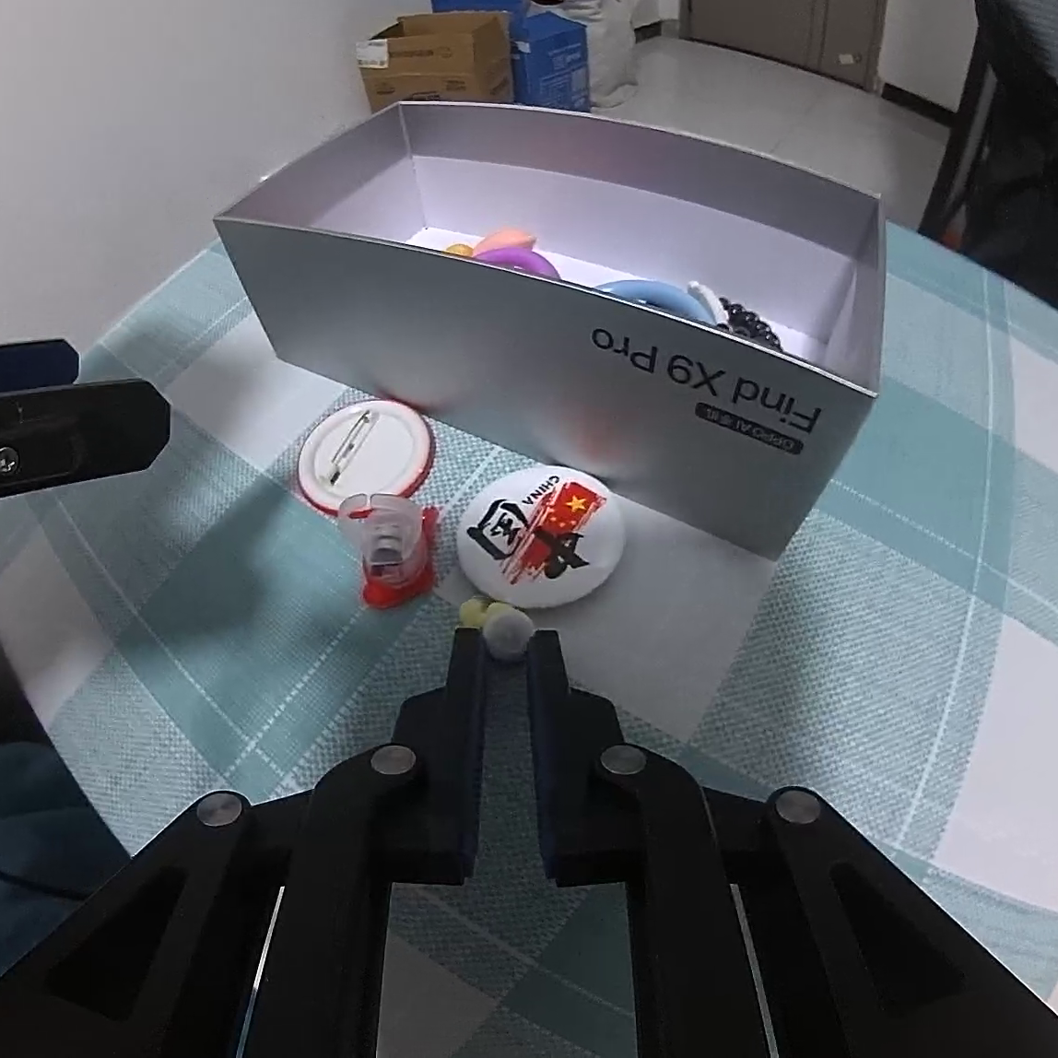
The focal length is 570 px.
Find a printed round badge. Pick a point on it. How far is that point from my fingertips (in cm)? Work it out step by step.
Where the fingertips would meet: pixel (508, 656), depth ≈ 12.9 cm
Printed round badge: pixel (542, 535), depth ≈ 13.7 cm
Forward = object depth - fingertip depth = 13.7 - 12.9 = 0.8 cm
Right of the fingertips ≈ 0.8 cm
Down from the fingertips ≈ -2.8 cm
Straight-line distance = √(forward² + right² + down²) = √(0.8² + 0.8² + (-2.8)²) = 3.0 cm
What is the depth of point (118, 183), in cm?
67.3
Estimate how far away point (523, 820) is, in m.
0.107
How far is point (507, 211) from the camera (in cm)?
20.3
